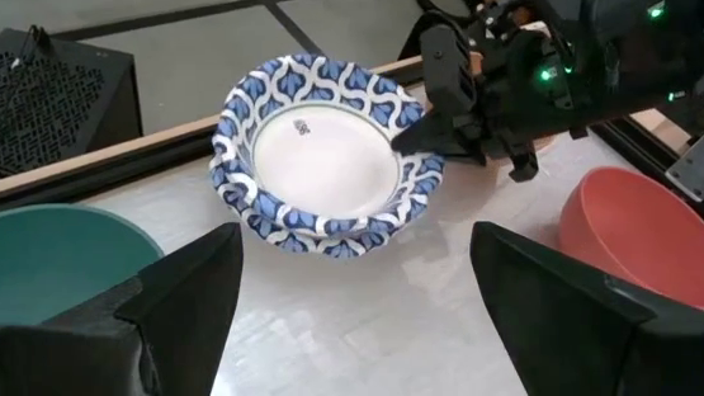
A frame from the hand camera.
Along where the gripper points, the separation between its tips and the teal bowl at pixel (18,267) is 137 millimeters.
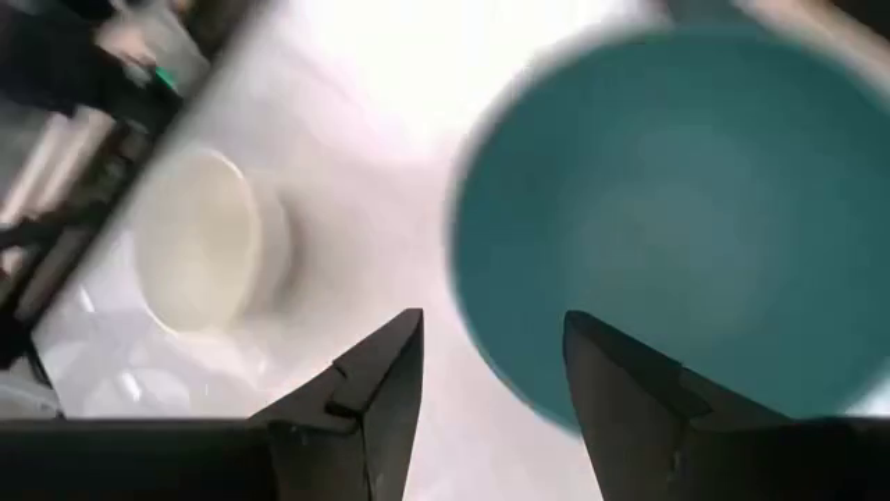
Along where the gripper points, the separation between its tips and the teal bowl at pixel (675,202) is 110 millimeters.
